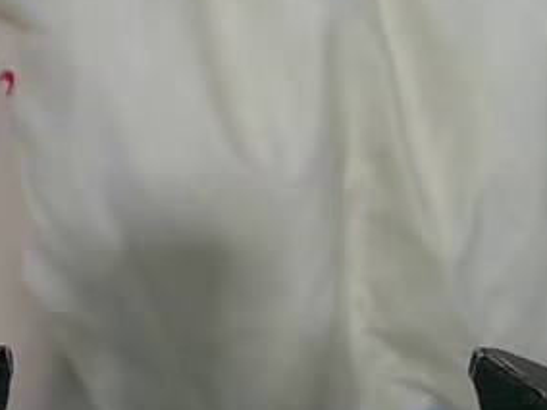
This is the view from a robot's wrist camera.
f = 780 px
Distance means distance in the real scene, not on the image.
d(the spot at pixel (507, 328), the spot at pixel (540, 166)): 0.069 m
camera depth of the cream cartoon blanket @ (332, 108): 0.295 m
the spot at pixel (162, 12) depth (from camera): 0.283 m
the spot at pixel (520, 93) range from camera: 0.313 m
the cream cartoon blanket @ (332, 108) → the spot at pixel (520, 93) length: 0.074 m
